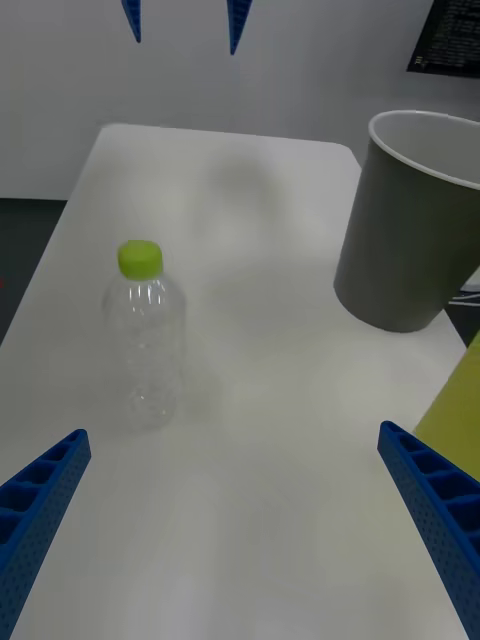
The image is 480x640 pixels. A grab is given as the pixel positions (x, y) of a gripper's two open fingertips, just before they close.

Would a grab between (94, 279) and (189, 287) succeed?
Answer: Yes

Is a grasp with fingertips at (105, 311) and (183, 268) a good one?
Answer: Yes

